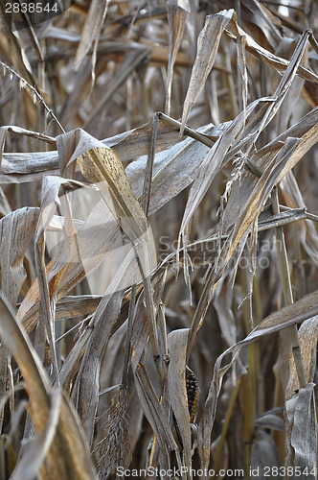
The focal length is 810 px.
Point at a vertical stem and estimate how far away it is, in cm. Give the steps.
Pixel: (288, 291)
Edges: (273, 189), (302, 387)
Size in the image = √((302 − 273)² + (387 − 189)²) = 200 px
Real size ≈ 36.9 cm
Distance from the camera = focal length × real size ÷ size in the image = 810 × 36.9 ÷ 200 = 149.4 cm
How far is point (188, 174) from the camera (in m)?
1.449
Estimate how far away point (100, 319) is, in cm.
141.7
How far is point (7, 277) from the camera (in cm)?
136.5
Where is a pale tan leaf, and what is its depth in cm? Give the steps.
Pixel: (179, 388)
Edges: (174, 330), (189, 470)
Size in the image = √((189 − 174)² + (470 − 330)²) = 141 px
Real size ≈ 24.4 cm
Distance from the camera = focal length × real size ÷ size in the image = 810 × 24.4 ÷ 141 = 140.2 cm
